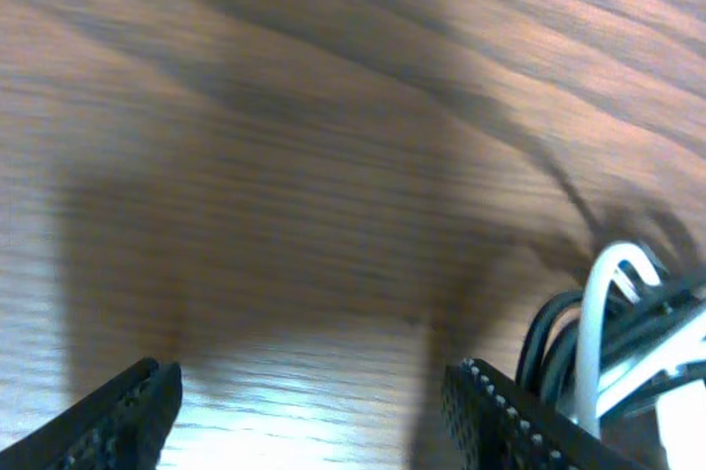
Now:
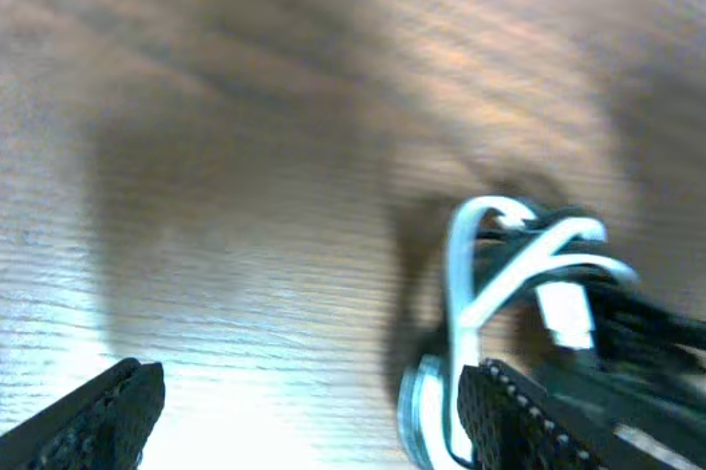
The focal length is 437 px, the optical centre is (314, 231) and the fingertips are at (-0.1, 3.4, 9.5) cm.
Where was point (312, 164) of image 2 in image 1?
[341, 200]
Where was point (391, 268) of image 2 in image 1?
[439, 347]
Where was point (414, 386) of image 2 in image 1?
out of view
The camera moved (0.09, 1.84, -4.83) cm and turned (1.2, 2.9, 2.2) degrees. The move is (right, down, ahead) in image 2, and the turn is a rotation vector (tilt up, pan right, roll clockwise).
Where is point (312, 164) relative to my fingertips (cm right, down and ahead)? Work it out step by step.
Match in image 1: (341, 200)
Lens distortion: small
Without the rotation = (341, 200) rotated by (-1.2, -2.9, -2.2) degrees = (318, 209)
Parallax in y = 209 - 164 = 45 px
Pixels from centre = 209 - 231 = -22 px
Depth = (focal length · move down - pixels from centre · move ahead) / parallax = (437 · 1.84 - (-22) · (-4.83)) / 45 = (804.08 - 106.26) / 45 = 697.82 / 45 = 15.5 cm
Right of the camera = (x - centre x) · depth / focal length = (312 - 314) · 15.5 / 437 = -0.1 cm
Down from the camera = (y - centre y) · depth / focal length = (164 - 231) · 15.5 / 437 = -2.4 cm
From the fingertips = (right, down, depth) - fingertips = (-0.1, -2.4, 15.5) - (-0.1, 3.4, 9.5) = (0.0, -5.8, 6.0) cm
If I closed now, would that point be between the fingertips? no
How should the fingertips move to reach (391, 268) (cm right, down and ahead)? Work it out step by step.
Match in image 1: (439, 347)
Lens distortion: small
Without the rotation = (439, 347) rotated by (-1.2, -2.9, -2.2) degrees = (421, 351)
Parallax in y = 351 - 268 = 83 px
Pixels from centre = 351 - 231 = 120 px
Depth = (focal length · move down - pixels from centre · move ahead) / parallax = (437 · 1.84 - 120 · (-4.83)) / 83 = (804.08 - (-579.6)) / 83 = 1383.68 / 83 = 16.7 cm
Right of the camera = (x - centre x) · depth / focal length = (391 - 314) · 16.7 / 437 = 2.9 cm
Down from the camera = (y - centre y) · depth / focal length = (268 - 231) · 16.7 / 437 = 1.4 cm
From the fingertips = (right, down, depth) - fingertips = (2.9, 1.4, 16.7) - (-0.1, 3.4, 9.5) = (3.0, -2.0, 7.2) cm
If I closed now, would that point be between the fingertips? no
